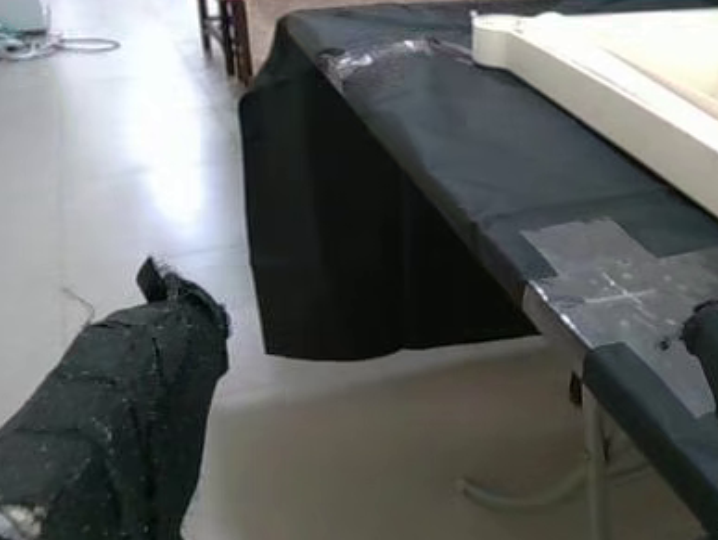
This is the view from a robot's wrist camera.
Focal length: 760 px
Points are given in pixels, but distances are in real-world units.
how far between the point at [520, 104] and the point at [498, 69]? 96 mm
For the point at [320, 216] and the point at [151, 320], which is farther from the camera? The point at [320, 216] is farther.
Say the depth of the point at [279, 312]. The point at [279, 312] sits about 1159 mm away.
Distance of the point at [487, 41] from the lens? 694 mm or so.
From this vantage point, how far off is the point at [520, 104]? Roughly 603 mm from the viewpoint.
